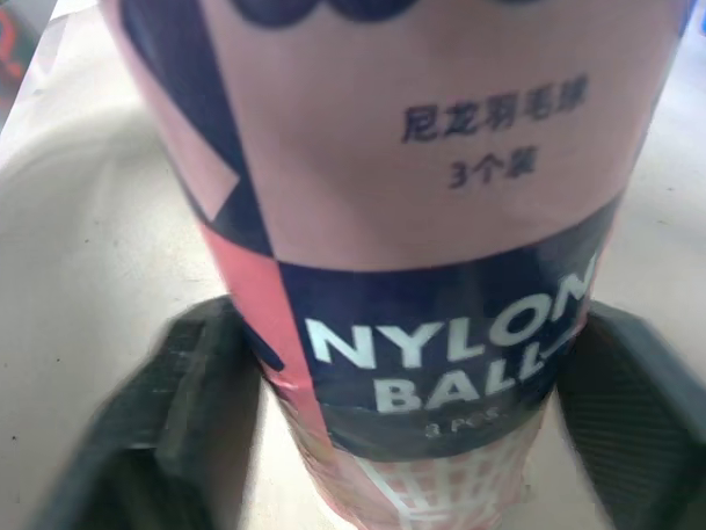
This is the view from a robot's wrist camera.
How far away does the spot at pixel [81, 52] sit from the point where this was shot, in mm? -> That's 357 millimetres.
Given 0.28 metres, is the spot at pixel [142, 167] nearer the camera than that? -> yes
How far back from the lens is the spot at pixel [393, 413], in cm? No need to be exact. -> 6 centimetres, roughly.
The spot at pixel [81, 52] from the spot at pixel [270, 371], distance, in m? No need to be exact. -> approx 0.40 metres
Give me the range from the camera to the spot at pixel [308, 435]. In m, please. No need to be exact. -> The spot at pixel [308, 435] sits about 0.07 metres away.
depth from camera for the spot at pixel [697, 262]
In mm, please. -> I'd estimate 129 millimetres.
